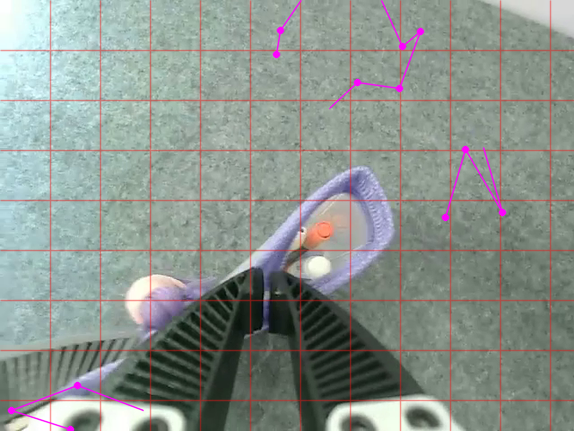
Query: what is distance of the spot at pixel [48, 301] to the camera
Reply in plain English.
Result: Somewhere near 33.9 cm.
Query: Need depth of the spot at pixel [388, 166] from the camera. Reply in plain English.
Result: Somewhere near 35.3 cm.
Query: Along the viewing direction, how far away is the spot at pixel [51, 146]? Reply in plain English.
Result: About 38.0 cm.
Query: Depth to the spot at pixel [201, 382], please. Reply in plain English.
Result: It's roughly 8.5 cm from the lens.
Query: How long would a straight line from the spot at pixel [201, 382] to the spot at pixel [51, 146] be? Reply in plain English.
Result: roughly 37.5 cm
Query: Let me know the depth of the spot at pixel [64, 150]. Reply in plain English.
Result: I'd say 37.8 cm.
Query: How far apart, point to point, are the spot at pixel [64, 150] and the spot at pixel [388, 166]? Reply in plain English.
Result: Just about 29.8 cm.
